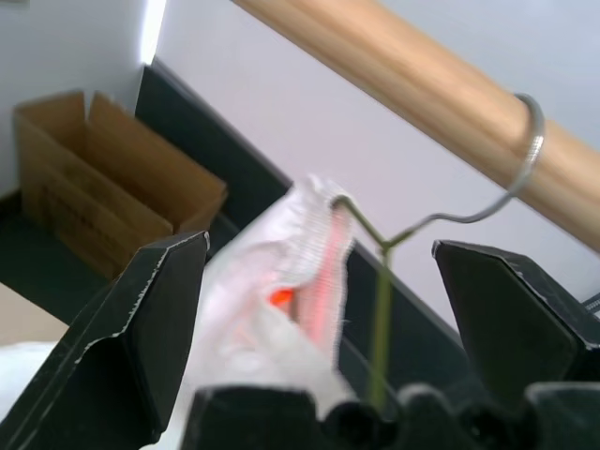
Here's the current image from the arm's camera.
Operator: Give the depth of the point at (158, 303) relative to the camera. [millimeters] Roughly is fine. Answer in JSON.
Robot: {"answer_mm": 69}
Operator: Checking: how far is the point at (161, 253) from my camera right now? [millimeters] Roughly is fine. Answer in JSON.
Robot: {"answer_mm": 76}
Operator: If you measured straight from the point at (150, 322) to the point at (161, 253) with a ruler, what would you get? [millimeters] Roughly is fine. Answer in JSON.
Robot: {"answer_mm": 16}
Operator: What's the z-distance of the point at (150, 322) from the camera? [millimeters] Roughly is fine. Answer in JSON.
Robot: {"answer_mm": 65}
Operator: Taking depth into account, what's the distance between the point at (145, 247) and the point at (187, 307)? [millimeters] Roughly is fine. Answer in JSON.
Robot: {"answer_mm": 19}
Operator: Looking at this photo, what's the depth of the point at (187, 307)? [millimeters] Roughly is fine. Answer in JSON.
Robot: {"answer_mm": 88}
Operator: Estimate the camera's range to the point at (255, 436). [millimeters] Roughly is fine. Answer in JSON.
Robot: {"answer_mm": 43}
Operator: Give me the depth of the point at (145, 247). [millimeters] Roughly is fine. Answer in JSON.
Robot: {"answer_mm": 79}
